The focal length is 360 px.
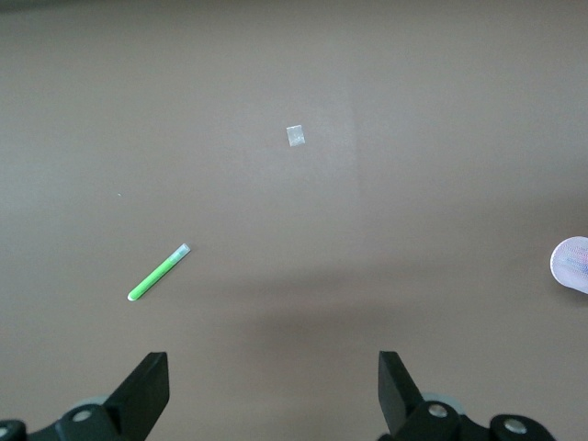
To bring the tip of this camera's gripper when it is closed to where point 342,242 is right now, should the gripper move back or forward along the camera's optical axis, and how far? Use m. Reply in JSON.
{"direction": "forward", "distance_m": 0.407}

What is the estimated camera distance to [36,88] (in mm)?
575

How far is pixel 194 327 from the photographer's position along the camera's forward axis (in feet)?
1.948

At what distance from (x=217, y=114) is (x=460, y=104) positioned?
1.245ft

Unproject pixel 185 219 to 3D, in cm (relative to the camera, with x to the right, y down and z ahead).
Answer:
(-18.2, -0.9, 58.0)

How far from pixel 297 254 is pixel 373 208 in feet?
0.465

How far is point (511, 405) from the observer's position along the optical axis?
1.902 ft

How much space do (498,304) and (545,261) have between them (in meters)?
0.099

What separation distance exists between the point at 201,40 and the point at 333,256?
0.400m

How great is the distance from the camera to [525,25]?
0.531m

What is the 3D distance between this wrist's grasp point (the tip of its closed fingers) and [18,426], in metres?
0.094

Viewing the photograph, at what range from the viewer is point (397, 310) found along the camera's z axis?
1.890 ft

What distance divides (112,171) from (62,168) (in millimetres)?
87

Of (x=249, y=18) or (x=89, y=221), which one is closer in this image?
(x=249, y=18)

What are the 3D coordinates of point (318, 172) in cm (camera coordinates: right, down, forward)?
(3.4, -8.3, 56.4)

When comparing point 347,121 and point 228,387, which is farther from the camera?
point 228,387

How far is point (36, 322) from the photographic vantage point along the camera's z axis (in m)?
0.607

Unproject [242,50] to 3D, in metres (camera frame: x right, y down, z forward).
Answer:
(-0.086, -0.273, 0.554)

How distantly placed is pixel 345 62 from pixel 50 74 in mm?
476

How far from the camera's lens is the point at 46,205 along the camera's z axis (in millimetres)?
589

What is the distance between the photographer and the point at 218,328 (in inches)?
23.31

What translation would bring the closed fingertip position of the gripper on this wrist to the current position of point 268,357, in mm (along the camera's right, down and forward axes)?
(-36, 160, 428)

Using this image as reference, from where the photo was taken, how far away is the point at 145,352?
23.67 inches

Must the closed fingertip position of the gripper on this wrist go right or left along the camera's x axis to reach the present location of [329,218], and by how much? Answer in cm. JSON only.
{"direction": "right", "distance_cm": 6.2}
